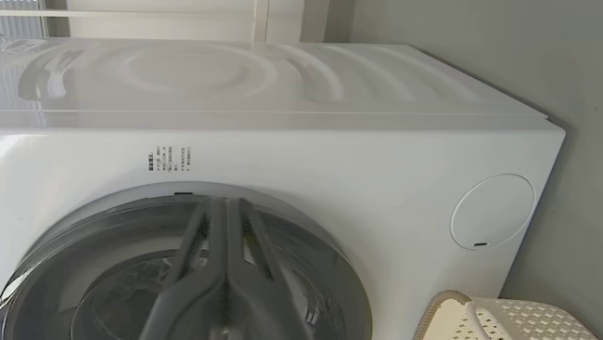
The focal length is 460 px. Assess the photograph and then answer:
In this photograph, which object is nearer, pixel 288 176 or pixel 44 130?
pixel 44 130

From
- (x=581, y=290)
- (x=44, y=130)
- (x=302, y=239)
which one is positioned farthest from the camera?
(x=581, y=290)

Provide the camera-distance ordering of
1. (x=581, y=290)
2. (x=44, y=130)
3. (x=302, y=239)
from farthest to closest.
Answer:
(x=581, y=290) > (x=302, y=239) > (x=44, y=130)

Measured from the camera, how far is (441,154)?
53.6 cm

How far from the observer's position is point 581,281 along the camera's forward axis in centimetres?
59.1

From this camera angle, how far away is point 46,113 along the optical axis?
1.464 feet

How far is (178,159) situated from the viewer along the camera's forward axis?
47.4cm

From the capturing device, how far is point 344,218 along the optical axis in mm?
567

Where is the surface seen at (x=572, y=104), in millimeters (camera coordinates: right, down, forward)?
(311, -78, 590)

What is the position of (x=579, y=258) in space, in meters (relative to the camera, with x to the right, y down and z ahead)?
(0.314, 0.100, 0.596)

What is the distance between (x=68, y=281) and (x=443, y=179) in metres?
0.44

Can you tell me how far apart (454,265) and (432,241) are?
0.06 meters

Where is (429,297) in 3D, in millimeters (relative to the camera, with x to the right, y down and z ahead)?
(164, 165, 653)

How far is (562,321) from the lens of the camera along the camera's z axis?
0.52 meters

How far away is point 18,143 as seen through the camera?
419 millimetres

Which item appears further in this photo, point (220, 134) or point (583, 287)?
point (583, 287)

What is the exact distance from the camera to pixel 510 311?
0.52 metres

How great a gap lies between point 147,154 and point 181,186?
50 millimetres

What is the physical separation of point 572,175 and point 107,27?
1043 millimetres

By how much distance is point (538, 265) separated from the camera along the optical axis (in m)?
0.66

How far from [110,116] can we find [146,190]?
0.09 metres

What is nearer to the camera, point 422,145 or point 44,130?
point 44,130

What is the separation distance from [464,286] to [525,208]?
12.5 centimetres
